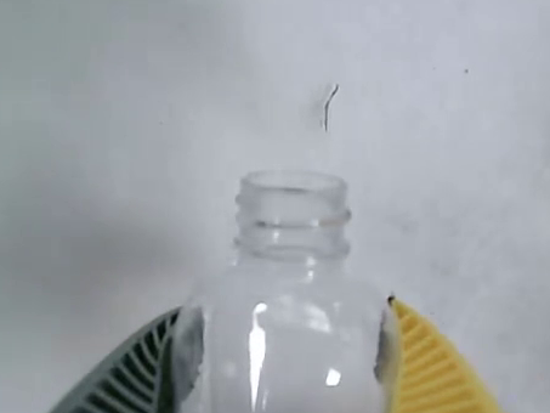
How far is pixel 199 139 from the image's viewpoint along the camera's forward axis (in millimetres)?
189

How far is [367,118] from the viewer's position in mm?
188

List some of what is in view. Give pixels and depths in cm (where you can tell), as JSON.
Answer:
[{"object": "white table", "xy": [60, 92], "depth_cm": 18.6}, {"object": "uncapped clear bottle", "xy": [289, 407]}]

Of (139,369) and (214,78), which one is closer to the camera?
(139,369)

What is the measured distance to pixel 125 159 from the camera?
0.625 feet

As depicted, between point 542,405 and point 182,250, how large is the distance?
150 mm

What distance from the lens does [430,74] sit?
0.608 feet

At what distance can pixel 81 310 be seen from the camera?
0.200 meters

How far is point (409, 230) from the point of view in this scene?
0.641 feet

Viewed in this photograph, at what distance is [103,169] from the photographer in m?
0.191

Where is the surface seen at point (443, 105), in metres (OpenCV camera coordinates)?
(0.057, -0.034, 0.187)

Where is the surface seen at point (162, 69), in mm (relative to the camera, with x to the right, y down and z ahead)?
(-38, -45, 185)

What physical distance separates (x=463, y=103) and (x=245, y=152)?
75mm

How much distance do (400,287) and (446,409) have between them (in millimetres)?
105

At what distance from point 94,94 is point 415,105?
108 mm

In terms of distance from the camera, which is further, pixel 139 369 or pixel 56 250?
pixel 56 250

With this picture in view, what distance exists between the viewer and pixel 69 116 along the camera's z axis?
0.188 meters
